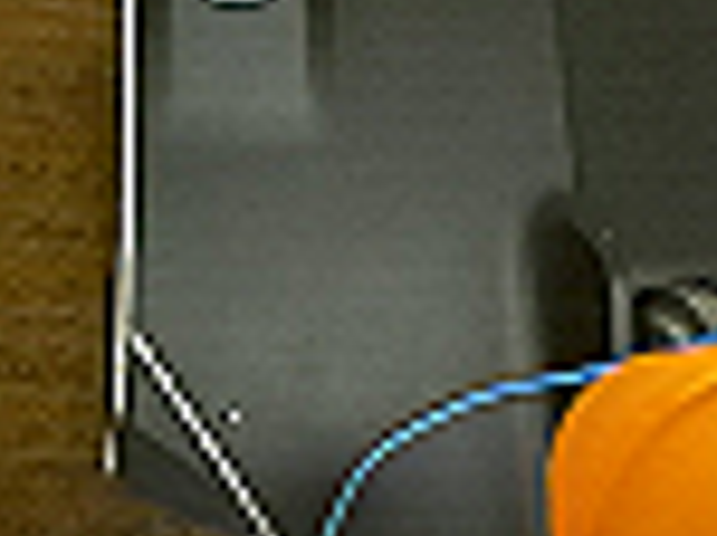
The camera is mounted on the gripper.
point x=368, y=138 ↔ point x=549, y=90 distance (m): 0.104
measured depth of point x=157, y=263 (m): 0.416
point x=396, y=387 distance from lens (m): 0.409
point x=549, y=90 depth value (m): 0.460
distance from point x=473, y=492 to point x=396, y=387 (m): 0.059
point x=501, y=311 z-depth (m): 0.423
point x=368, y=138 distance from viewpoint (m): 0.443
